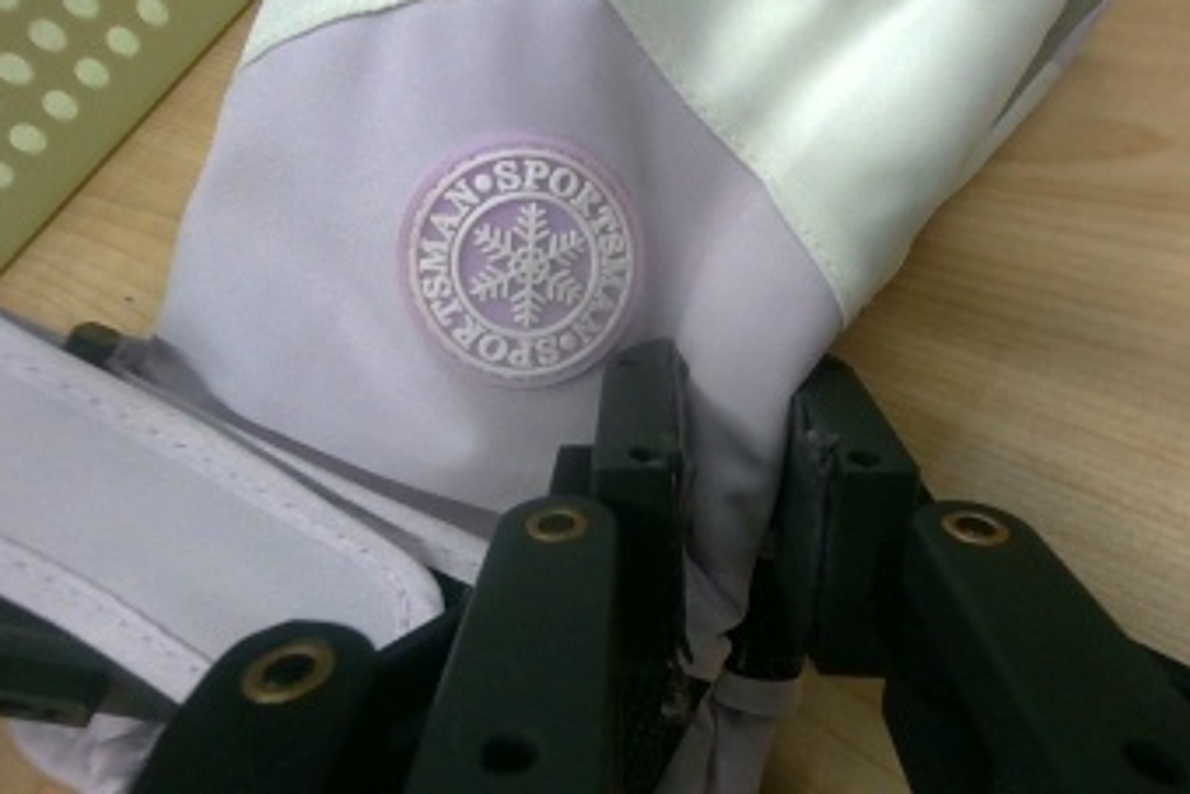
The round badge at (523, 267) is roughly 2.7 cm across.
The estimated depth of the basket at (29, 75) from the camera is 23.9 cm.
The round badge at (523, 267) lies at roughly 9.2 cm from the camera.
